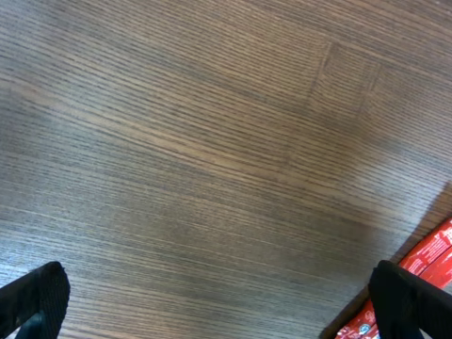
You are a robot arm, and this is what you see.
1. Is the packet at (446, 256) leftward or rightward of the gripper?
Right
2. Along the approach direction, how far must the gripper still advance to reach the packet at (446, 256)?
0.097 m
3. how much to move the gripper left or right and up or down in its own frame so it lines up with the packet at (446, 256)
0.162 m right, 0.079 m down
